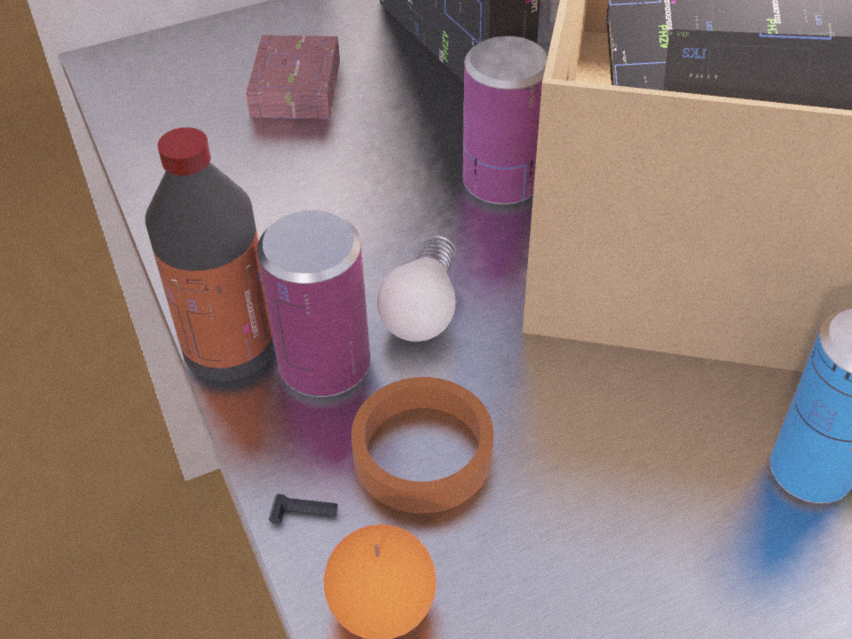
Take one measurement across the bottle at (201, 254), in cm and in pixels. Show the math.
Actual size ≈ 6.5 cm
Endpoints: (158, 267), (257, 239)
Apparent size = √((257 - 158)² + (267 - 239)²) = 103 px
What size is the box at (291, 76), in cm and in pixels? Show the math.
Actual size ≈ 7.7 cm
Endpoints: (251, 76), (337, 77)
Apparent size = √((337 - 251)² + (77 - 76)²) = 86 px
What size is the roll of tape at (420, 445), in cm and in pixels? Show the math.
Actual size ≈ 9.0 cm
Endpoints: (352, 445), (493, 445)
Apparent size = 493 - 352 = 141 px
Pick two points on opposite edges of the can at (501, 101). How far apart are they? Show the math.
Actual size ≈ 13.2 cm
Endpoints: (491, 202), (508, 36)
Apparent size = √((508 - 491)² + (202 - 36)²) = 167 px
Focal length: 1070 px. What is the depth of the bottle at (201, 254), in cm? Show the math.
Distance = focal length × actual size / apparent size = 1070 × 6.5 / 103 = 67.5 cm
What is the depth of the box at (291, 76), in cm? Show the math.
Distance = focal length × actual size / apparent size = 1070 × 7.7 / 86 = 95.8 cm
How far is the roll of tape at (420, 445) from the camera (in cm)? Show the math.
Distance = focal length × actual size / apparent size = 1070 × 9.0 / 141 = 68.3 cm
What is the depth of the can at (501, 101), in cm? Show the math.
Distance = focal length × actual size / apparent size = 1070 × 13.2 / 167 = 84.6 cm
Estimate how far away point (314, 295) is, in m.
0.667
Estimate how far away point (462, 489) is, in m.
0.677
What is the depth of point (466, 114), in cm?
83.4
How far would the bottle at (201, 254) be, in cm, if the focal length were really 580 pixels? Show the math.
Distance = focal length × actual size / apparent size = 580 × 6.5 / 103 = 36.6 cm
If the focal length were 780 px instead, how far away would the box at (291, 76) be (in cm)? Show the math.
Distance = focal length × actual size / apparent size = 780 × 7.7 / 86 = 69.8 cm
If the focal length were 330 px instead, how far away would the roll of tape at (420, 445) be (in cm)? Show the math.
Distance = focal length × actual size / apparent size = 330 × 9.0 / 141 = 21.1 cm
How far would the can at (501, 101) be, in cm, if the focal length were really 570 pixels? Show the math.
Distance = focal length × actual size / apparent size = 570 × 13.2 / 167 = 45.1 cm
